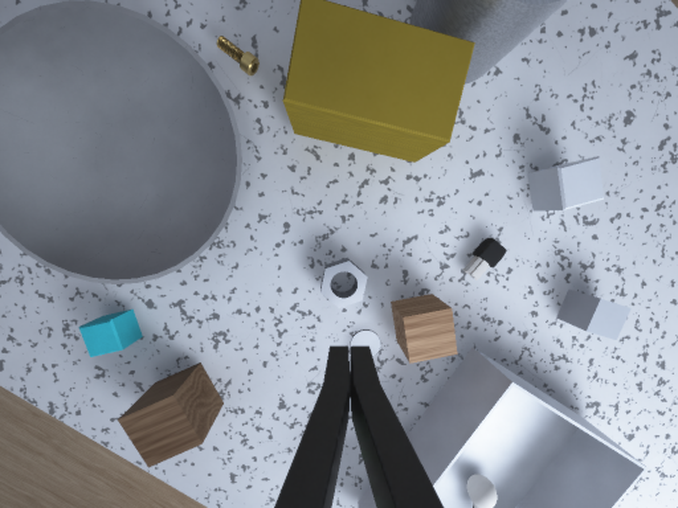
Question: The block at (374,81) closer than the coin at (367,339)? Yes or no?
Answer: yes

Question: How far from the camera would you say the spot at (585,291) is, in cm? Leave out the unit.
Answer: 23.1

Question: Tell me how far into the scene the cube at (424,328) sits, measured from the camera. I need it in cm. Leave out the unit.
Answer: 19.0

